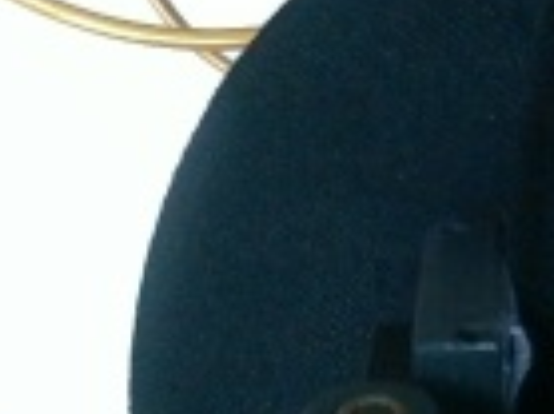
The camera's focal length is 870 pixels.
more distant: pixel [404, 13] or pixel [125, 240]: pixel [125, 240]
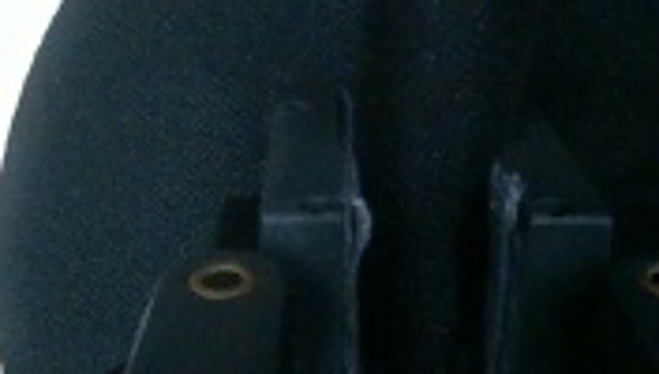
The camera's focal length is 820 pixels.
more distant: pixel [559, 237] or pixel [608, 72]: pixel [608, 72]
